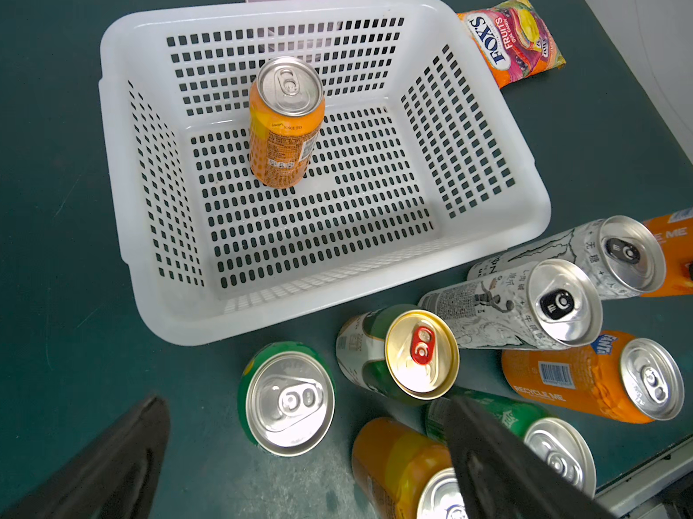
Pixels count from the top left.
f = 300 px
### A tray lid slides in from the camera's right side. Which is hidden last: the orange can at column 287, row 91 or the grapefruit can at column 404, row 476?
The orange can.

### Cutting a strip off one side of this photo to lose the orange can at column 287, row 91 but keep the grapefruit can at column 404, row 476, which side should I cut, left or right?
Left.

